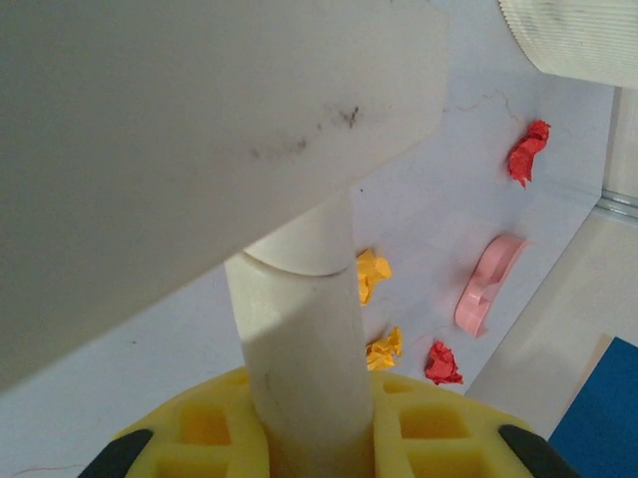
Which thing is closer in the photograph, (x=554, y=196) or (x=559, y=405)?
(x=554, y=196)

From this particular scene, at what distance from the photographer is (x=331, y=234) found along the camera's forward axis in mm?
60

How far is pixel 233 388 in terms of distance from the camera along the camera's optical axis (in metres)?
0.078

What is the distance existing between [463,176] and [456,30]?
13.0 centimetres

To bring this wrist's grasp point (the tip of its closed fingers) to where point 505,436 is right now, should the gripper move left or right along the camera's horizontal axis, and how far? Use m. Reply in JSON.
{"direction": "right", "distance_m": 0.028}

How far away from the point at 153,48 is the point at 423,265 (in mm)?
359

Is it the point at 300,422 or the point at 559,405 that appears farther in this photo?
the point at 559,405

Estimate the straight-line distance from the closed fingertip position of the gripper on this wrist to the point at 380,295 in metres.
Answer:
0.259

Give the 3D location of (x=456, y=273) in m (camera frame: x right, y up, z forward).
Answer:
(0.151, -0.039, 0.434)

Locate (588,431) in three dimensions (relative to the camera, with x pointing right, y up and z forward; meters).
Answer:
(0.427, -0.307, 0.616)

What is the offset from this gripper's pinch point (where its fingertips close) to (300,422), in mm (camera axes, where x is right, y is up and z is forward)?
(-5, 6, -32)

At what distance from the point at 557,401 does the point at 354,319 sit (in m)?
0.753

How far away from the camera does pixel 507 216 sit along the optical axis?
0.466 meters

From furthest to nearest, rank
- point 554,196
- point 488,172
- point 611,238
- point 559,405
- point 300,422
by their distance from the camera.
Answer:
point 611,238
point 559,405
point 554,196
point 488,172
point 300,422

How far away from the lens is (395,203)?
30.6 cm

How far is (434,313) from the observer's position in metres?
0.440

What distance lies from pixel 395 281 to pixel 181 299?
0.661 ft

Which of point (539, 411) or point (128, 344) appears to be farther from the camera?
point (539, 411)

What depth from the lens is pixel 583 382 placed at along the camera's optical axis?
2.130ft

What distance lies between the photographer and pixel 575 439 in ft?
2.028

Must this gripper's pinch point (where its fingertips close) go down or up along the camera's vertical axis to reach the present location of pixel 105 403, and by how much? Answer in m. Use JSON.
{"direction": "down", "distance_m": 0.054}

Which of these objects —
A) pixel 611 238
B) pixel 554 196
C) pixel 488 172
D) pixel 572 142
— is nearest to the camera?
pixel 488 172

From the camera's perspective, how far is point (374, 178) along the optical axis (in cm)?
27.8

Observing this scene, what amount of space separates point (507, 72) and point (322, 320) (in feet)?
1.174

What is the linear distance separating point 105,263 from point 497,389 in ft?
2.592

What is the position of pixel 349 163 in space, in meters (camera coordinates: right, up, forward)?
(0.005, 0.012, 0.062)

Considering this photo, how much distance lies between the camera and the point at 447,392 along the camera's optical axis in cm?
7.4
